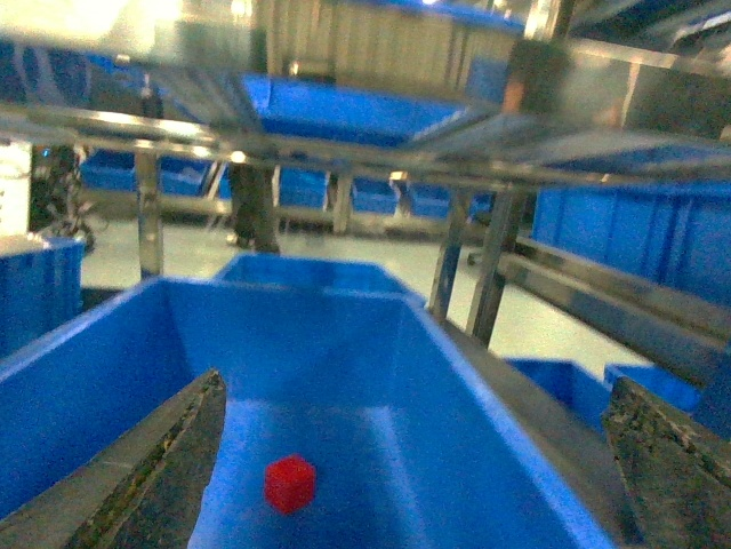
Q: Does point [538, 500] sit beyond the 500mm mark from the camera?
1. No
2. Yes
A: 1
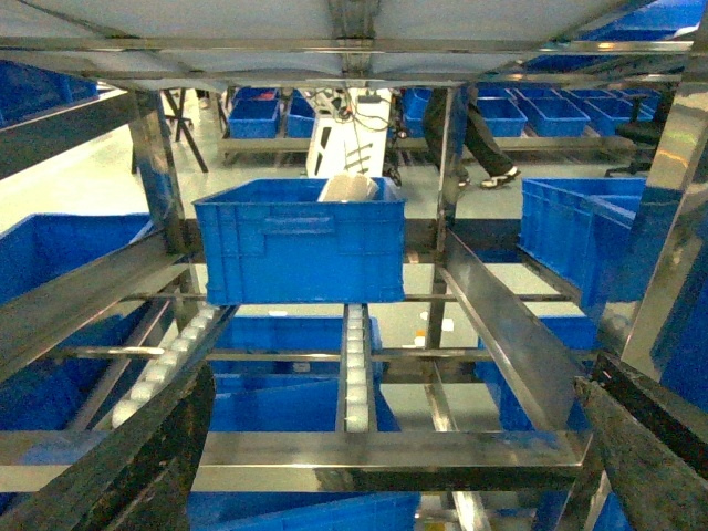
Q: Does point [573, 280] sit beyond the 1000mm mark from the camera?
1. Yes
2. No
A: 2
